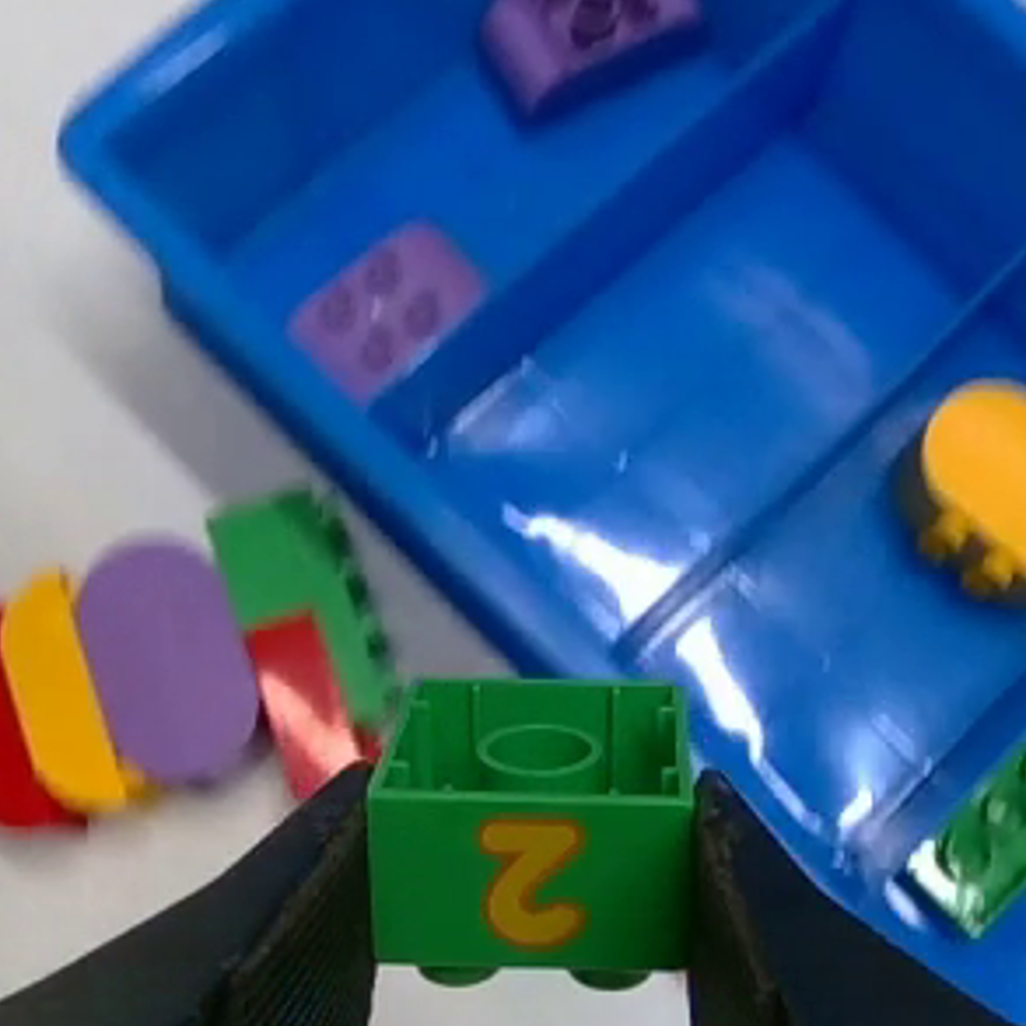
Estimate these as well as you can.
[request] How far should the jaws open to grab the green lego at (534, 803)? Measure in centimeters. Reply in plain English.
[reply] Something like 3.1 centimeters.
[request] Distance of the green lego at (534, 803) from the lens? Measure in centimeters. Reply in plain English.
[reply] Around 13.0 centimeters.
